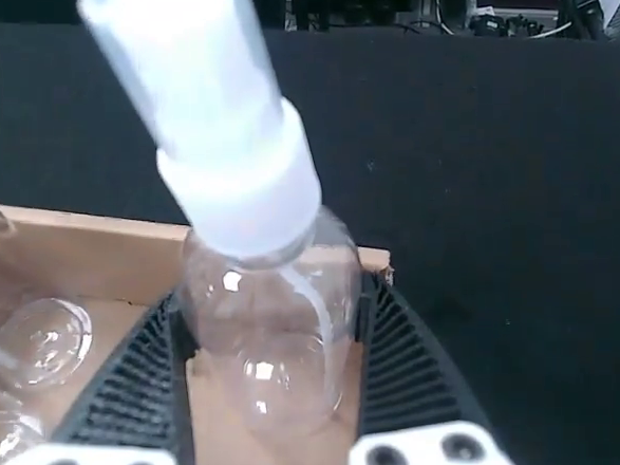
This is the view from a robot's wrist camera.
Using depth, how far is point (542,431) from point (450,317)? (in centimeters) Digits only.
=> 4.8
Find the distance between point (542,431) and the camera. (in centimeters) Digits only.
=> 16.4
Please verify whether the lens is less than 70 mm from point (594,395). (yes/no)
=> no
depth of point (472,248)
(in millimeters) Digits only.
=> 207
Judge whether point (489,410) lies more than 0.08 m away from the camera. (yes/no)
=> yes
